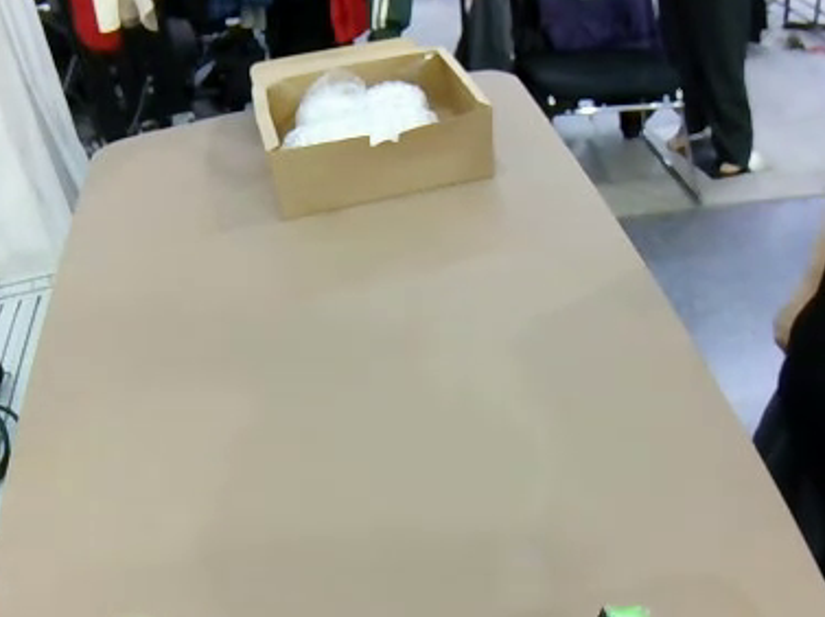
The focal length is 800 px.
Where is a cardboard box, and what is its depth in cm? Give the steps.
Position in the image: (318, 178)
Endpoints: (263, 142), (484, 98)
Apparent size = sqrt((484 - 263)^2 + (142 - 98)^2) = 225 px
Real size: about 23.7 cm
Depth = focal length * real size / apparent size = 800 * 23.7 / 225 = 84.3 cm
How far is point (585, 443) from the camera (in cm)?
58.3
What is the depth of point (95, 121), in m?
2.41
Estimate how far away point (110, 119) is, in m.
2.25
